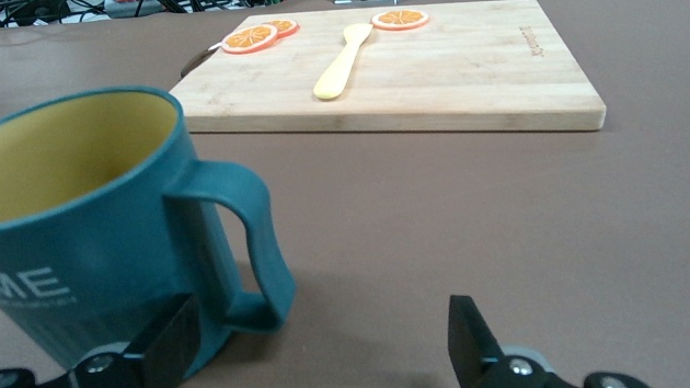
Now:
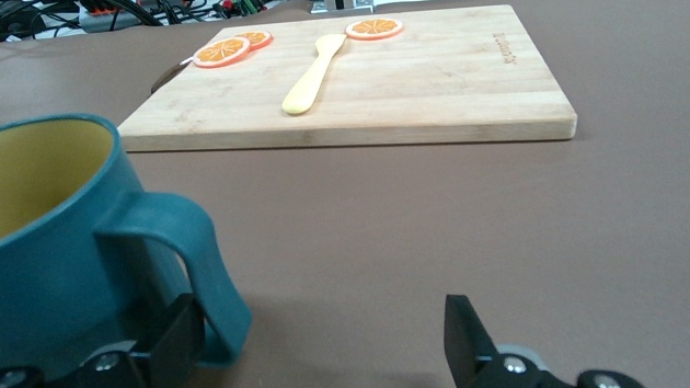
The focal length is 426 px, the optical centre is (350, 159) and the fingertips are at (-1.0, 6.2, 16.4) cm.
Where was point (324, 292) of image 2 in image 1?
[360, 268]
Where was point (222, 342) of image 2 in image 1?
[271, 309]
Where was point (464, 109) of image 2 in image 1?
[494, 98]
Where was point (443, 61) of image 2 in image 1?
[470, 52]
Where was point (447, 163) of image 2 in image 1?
[476, 150]
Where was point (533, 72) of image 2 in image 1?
[561, 65]
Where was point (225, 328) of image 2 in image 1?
[274, 295]
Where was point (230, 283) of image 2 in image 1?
[283, 251]
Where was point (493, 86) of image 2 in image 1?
[521, 77]
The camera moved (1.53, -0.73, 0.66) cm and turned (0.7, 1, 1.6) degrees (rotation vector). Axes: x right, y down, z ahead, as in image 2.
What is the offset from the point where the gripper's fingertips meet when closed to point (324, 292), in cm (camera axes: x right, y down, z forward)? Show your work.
Match in image 1: (360, 268)
Lens distortion: small
Without the rotation = (360, 268) rotated by (-0.7, -1, -1.6) degrees = (356, 273)
Shift in x = 356 - 324 = 32 px
Pixels from centre = 356 - 350 = 6 px
Depth = (focal length · move right - pixels from centre · move ahead) / shift = (426 · 1.53 - 6 · 0.66) / 32 = (651.78 - 3.96) / 32 = 647.82 / 32 = 20.2 cm
Right of the camera = (x - centre x) · depth / focal length = (324 - 350) · 20.2 / 426 = -1.2 cm
Down from the camera = (y - centre y) · depth / focal length = (292 - 159) · 20.2 / 426 = 6.3 cm
Offset = (right, down, depth) - fingertips = (-1.2, 6.3, 20.2) - (-1.0, 6.2, 16.4) = (-0.2, 0.1, 3.8) cm
Between the fingers? no
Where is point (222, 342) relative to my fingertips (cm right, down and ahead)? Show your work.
Match in image 1: (271, 309)
Lens distortion: small
Without the rotation = (271, 309) rotated by (-0.7, -1, -1.6) degrees = (267, 318)
Shift in x = 267 - 222 = 45 px
Pixels from centre = 267 - 350 = -83 px
Depth = (focal length · move right - pixels from centre · move ahead) / shift = (426 · 1.53 - (-83) · 0.66) / 45 = (651.78 - (-54.78)) / 45 = 706.56 / 45 = 15.7 cm
Right of the camera = (x - centre x) · depth / focal length = (222 - 350) · 15.7 / 426 = -4.7 cm
Down from the camera = (y - centre y) · depth / focal length = (342 - 159) · 15.7 / 426 = 6.7 cm
Offset = (right, down, depth) - fingertips = (-4.7, 6.7, 15.7) - (-1.0, 6.2, 16.4) = (-3.7, 0.5, -0.7) cm
Between the fingers? maybe
